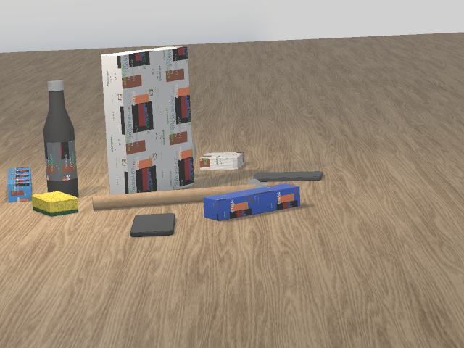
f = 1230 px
The sponge at column 54, row 204 is at a depth of 2.24 m.
From the lens, the box at column 19, row 185 is about 2.40 m away.
Of the pair pixel column 259, row 182 and pixel column 40, row 168, the one farther out is pixel column 40, row 168.
distance from the sponge at column 54, row 204 to the bottle at column 59, row 144 is roughly 0.17 m
The distance from the camera to pixel column 117, row 184 is 2.36 m.
